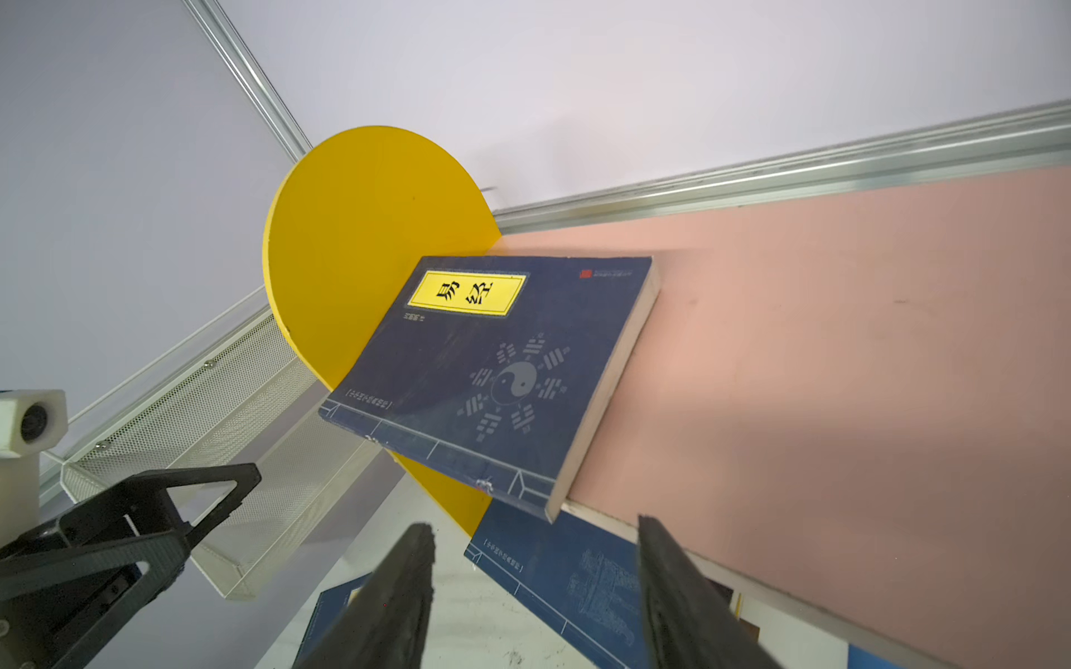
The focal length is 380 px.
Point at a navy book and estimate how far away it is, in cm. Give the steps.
Position in the image: (477, 386)
Endpoints: (435, 469), (531, 257)
Size in pixels = sqrt((531 - 435)^2 + (469 - 257)^2) = 233 px
Actual size: about 12.3 cm
Distance = focal length * actual size / size in pixels = 380 * 12.3 / 233 = 20.1 cm
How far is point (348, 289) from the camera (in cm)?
26.1
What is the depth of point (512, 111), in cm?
38.5
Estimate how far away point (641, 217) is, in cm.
36.0
